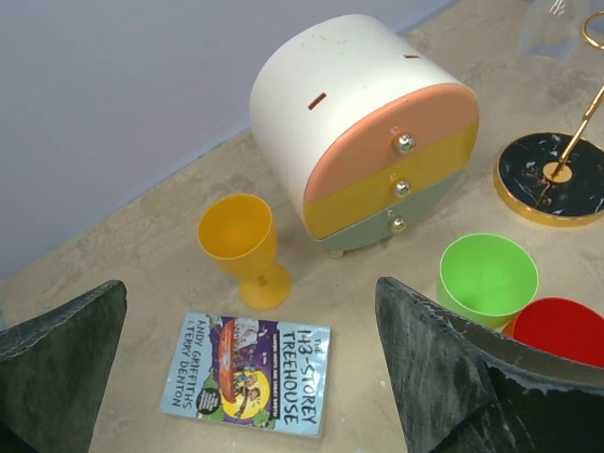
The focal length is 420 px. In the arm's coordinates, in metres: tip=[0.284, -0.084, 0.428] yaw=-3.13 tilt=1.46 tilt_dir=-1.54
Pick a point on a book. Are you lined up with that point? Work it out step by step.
Book: pixel (241, 371)
Where the gripper would land, going straight down: (335, 445)
Error right in the image ≈ -0.107 m
Error up in the image ≈ 0.082 m
Image right, in the arm's axes = (cos(yaw), sin(yaw)) = (cos(-3.13), sin(-3.13)) = (-1.000, -0.012)
Image up, in the arm's axes = (-sin(yaw), cos(yaw)) = (0.012, -1.000)
Move = error right × image right + error up × image up = -0.107 × (-1.000, -0.012) + 0.082 × (0.012, -1.000) = (0.108, -0.081) m
New position = tip + move = (0.284, -0.084) + (0.108, -0.081) = (0.392, -0.165) m
Distance to move = √(0.108² + (-0.081)²) = 0.135 m
Lined up (within 0.02 m)? 0.135 ≥ 0.02, so no
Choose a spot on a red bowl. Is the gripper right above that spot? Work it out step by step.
Red bowl: pixel (559, 327)
Where the gripper would land, going straight down: (335, 445)
Error right in the image ≈ 0.218 m
Error up in the image ≈ 0.069 m
Image right, in the arm's axes = (cos(yaw), sin(yaw)) = (cos(-3.13), sin(-3.13)) = (-1.000, -0.012)
Image up, in the arm's axes = (-sin(yaw), cos(yaw)) = (0.012, -1.000)
Move = error right × image right + error up × image up = 0.218 × (-1.000, -0.012) + 0.069 × (0.012, -1.000) = (-0.217, -0.072) m
New position = tip + move = (0.284, -0.084) + (-0.217, -0.072) = (0.067, -0.156) m
Distance to move = √((-0.217)² + (-0.072)²) = 0.229 m
Lined up (within 0.02 m)? 0.229 ≥ 0.02, so no
